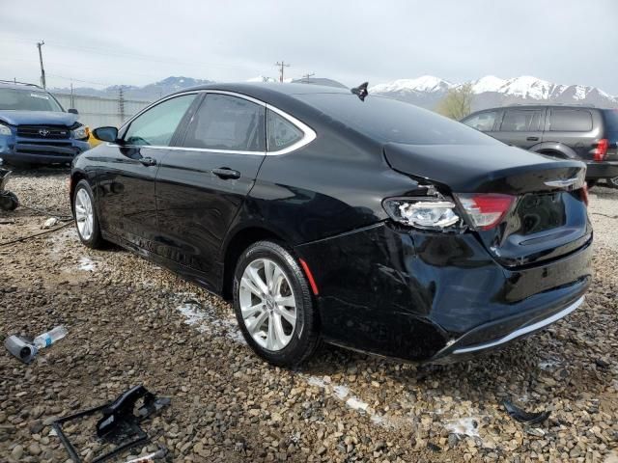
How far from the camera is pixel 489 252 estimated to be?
2.01m

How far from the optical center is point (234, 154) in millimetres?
2875

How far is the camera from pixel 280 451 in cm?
208

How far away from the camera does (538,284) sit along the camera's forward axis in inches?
86.2

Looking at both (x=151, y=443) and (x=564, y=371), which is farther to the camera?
(x=564, y=371)

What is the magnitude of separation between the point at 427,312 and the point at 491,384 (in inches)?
36.9

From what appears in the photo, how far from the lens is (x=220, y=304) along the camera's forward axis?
3533 mm

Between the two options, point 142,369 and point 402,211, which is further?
point 142,369

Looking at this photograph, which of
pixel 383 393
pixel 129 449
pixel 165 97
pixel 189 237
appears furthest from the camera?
pixel 165 97

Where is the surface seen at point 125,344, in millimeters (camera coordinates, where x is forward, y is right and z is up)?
(2914, -1122, -692)

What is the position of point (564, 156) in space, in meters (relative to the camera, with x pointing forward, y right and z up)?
(9.05, 4.84, 1.42)

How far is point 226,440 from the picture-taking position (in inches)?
84.2

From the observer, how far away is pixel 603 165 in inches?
340

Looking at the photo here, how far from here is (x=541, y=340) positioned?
3104 mm

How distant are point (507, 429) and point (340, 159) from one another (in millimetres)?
1511

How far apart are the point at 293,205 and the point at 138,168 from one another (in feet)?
5.94

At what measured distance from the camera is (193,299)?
3604 millimetres

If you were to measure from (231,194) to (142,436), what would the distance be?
4.39 ft

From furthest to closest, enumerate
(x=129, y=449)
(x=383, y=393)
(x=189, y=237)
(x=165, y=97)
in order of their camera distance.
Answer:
1. (x=165, y=97)
2. (x=189, y=237)
3. (x=383, y=393)
4. (x=129, y=449)

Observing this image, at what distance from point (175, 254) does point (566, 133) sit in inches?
334

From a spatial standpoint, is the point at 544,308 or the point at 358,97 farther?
the point at 358,97

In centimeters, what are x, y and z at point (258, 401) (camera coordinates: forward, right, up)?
(242, -26, -86)

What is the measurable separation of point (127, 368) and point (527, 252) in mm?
2160
